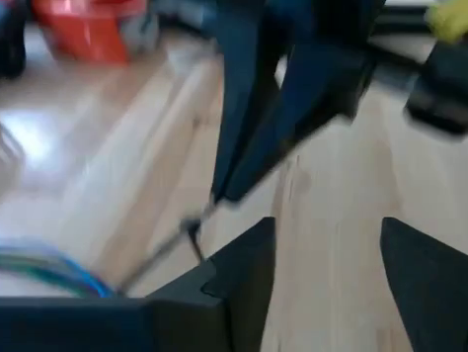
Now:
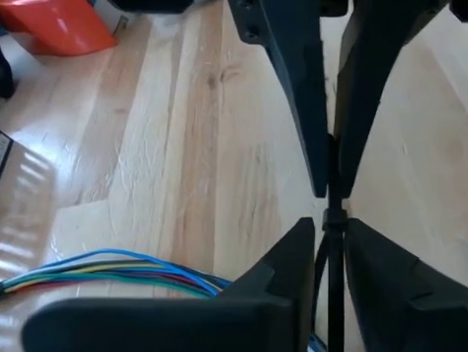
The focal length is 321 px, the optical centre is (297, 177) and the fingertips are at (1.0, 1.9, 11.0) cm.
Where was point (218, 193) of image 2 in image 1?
[160, 221]
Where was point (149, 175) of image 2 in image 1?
[109, 186]
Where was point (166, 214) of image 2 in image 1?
[108, 225]
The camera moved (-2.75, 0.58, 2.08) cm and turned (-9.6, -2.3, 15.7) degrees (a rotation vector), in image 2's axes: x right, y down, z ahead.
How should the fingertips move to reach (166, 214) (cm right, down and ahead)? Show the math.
Same point in image 1: (108, 225)
Lens distortion: small
With the camera's turn undone = (108, 225) rotated by (9.6, 2.3, -15.7) degrees = (141, 216)
Shift in x = 141 - 166 = -25 px
Pixels from centre = 141 - 297 = -156 px
Depth = (focal length · move right - pixels from centre · move ahead) / shift = (321 · (-2.75) - (-156) · 2.08) / (-25) = (-882.75 - (-324.48)) / (-25) = -558.27 / (-25) = 22.3 cm
Right of the camera = (x - centre x) · depth / focal length = (166 - 297) · 22.3 / 321 = -9.1 cm
Down from the camera = (y - centre y) · depth / focal length = (214 - 177) · 22.3 / 321 = 2.6 cm
Offset = (right, down, depth) - fingertips = (-9.1, 2.6, 22.3) - (1.0, 1.9, 11.0) = (-10.1, 0.7, 11.3) cm
Would closing now pinch that exact spot? no
